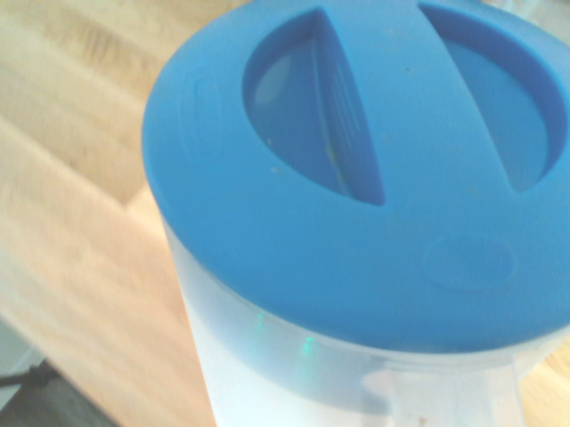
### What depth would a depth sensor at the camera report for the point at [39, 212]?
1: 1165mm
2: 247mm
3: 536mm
3

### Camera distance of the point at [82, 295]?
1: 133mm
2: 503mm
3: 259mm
2

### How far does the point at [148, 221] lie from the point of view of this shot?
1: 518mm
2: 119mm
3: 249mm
1

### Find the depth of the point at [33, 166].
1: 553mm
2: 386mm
1

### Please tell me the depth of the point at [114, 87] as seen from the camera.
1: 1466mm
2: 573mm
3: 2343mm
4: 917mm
2

